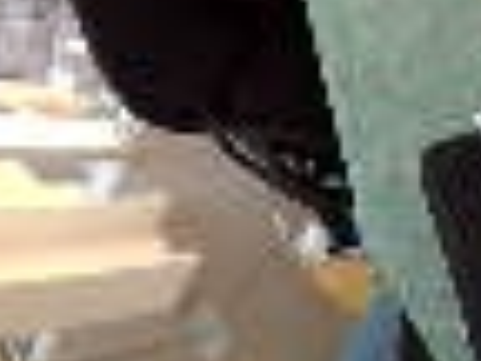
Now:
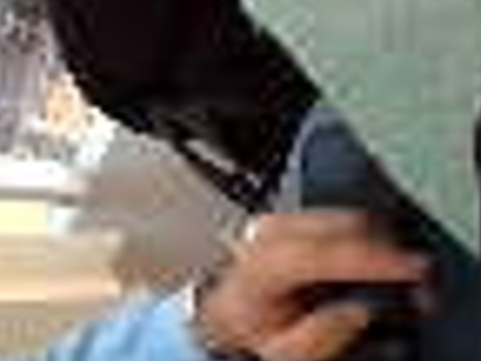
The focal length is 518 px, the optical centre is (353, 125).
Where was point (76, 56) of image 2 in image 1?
[122, 82]
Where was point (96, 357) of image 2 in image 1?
out of view
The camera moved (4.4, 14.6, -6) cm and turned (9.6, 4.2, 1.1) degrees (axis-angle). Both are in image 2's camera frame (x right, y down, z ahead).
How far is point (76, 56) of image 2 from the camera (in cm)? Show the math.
Match in image 1: (122, 82)
Lens distortion: too large to triangulate
Depth by eye: about 64.2 cm
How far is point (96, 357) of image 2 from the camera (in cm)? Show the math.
Match in image 1: out of view, so can't triangulate
Depth by eye: about 37.2 cm
